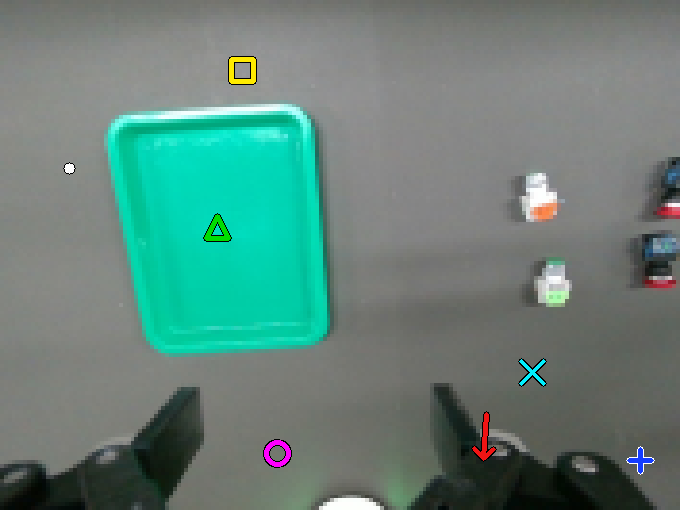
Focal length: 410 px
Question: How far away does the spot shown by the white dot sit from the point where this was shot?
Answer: 0.554m.

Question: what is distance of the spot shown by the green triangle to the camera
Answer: 0.576m.

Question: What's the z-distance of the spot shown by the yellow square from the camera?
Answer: 0.526m.

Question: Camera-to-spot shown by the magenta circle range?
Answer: 0.671m.

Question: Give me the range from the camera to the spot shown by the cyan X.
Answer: 0.640m.

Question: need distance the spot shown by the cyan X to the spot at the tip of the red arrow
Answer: 0.610m.

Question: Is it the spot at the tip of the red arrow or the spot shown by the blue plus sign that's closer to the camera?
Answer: The spot at the tip of the red arrow.

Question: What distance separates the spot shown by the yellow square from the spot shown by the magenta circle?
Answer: 0.579m.

